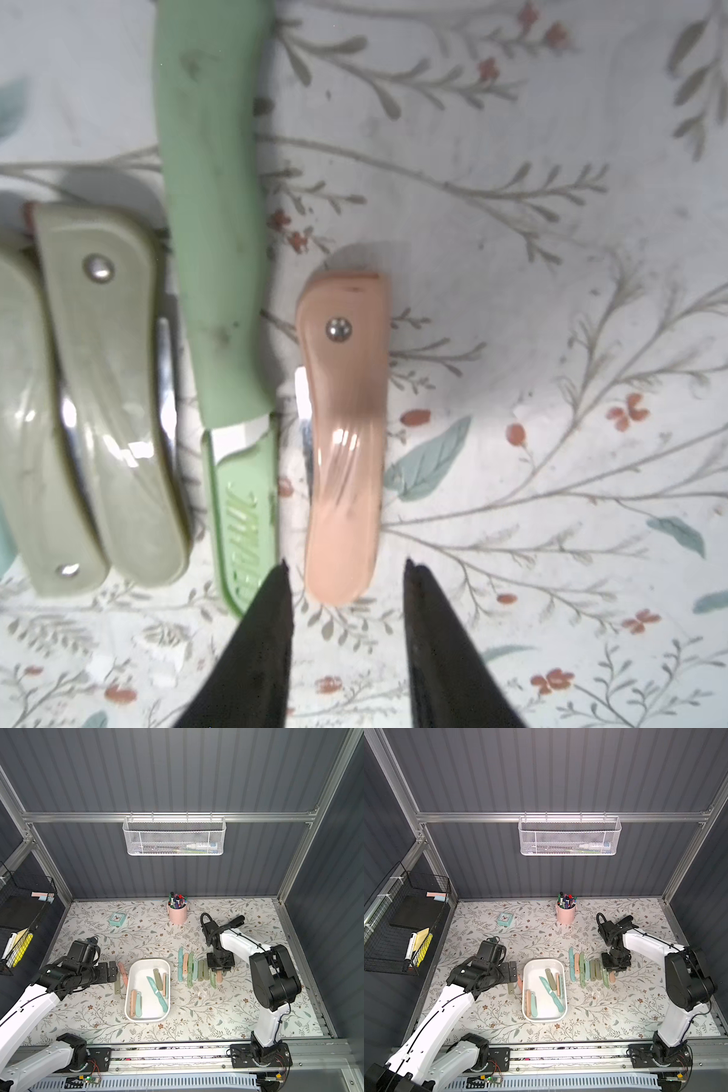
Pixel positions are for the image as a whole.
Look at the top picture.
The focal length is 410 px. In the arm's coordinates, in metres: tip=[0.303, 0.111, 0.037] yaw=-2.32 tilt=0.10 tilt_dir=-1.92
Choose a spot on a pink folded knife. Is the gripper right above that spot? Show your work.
Pink folded knife: pixel (345, 429)
Spot straight below the gripper: (352, 521)
Gap right in the picture ≈ -0.002 m
Gap up in the picture ≈ 0.028 m
Picture right, in the arm's axes = (cos(yaw), sin(yaw)) = (cos(-2.32), sin(-2.32)) = (-0.681, -0.732)
Picture up, in the arm's axes = (-sin(yaw), cos(yaw)) = (0.732, -0.681)
Move = gap right · picture right + gap up · picture up = -0.002 · (-0.681, -0.732) + 0.028 · (0.732, -0.681) = (0.022, -0.018) m
Goal = tip + move = (0.303, 0.111) + (0.022, -0.018) = (0.325, 0.093) m
Distance to move = √(0.022² + (-0.018)²) = 0.028 m
Lined up (within 0.02 m)? 0.028 ≥ 0.02, so no
